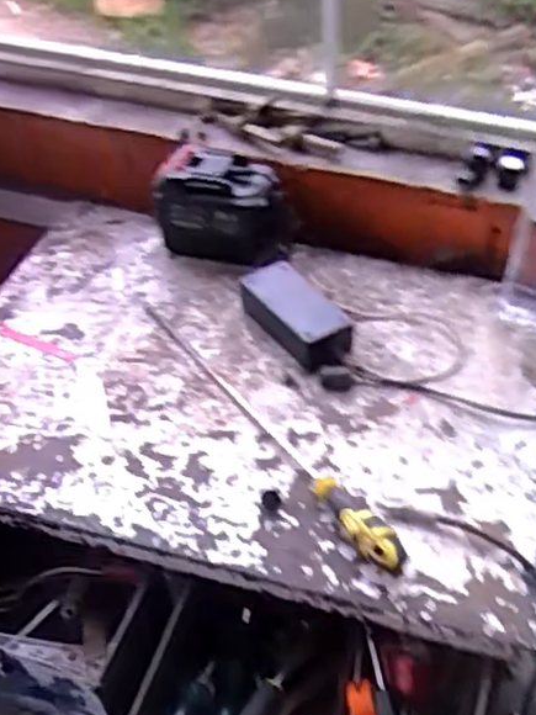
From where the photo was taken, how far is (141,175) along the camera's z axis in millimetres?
941

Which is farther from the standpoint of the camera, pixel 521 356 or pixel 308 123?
pixel 308 123

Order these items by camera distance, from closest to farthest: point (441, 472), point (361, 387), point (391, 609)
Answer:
point (391, 609)
point (441, 472)
point (361, 387)

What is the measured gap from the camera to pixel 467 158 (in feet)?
2.913

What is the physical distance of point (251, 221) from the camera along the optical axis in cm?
87.8

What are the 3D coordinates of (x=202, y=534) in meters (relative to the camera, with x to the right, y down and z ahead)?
(-0.052, 0.142, 0.655)

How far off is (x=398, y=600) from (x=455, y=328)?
31.2 centimetres

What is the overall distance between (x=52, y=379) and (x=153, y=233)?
226 millimetres

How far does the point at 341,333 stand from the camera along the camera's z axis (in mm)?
782

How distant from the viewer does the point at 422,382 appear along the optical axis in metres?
0.765

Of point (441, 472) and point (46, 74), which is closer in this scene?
point (441, 472)

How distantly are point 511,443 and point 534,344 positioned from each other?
0.427 feet

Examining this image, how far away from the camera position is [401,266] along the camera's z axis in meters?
0.888

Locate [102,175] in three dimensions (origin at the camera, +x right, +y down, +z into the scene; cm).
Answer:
(-17.1, -18.0, 96.1)

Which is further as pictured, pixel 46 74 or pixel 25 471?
pixel 46 74

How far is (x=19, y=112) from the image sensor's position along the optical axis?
986 millimetres

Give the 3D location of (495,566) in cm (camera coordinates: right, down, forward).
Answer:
(17.7, 16.1, 61.7)

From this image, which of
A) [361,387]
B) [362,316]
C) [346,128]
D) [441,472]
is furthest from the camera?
[346,128]

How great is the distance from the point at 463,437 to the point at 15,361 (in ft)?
1.361

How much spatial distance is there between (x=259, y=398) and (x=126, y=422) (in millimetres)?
119

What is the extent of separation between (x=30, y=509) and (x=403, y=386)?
1.121ft

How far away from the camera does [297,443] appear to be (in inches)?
28.33

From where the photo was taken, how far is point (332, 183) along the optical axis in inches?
34.90
